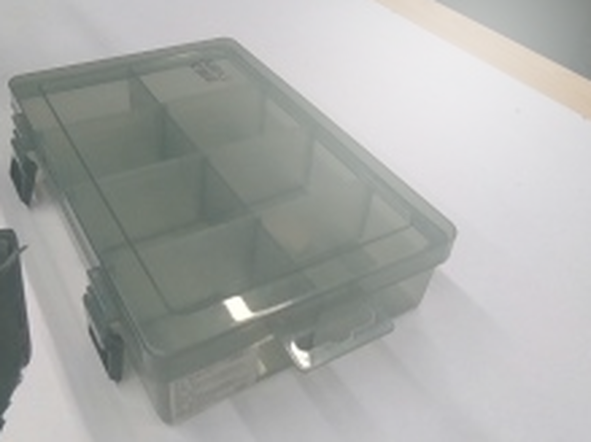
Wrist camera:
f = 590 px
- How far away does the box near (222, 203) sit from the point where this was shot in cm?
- 27 cm or so.
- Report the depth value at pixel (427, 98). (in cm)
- Depth: 42 cm.
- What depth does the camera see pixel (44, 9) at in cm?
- Pixel (44, 9) sits about 47 cm away.
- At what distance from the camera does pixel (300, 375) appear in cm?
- 24 cm, roughly.
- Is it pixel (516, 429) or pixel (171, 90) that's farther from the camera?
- I'd go with pixel (171, 90).
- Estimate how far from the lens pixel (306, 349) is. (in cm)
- It's about 21 cm away.
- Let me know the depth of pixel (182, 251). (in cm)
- The depth is 22 cm.
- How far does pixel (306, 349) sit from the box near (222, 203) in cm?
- Estimated: 9 cm.
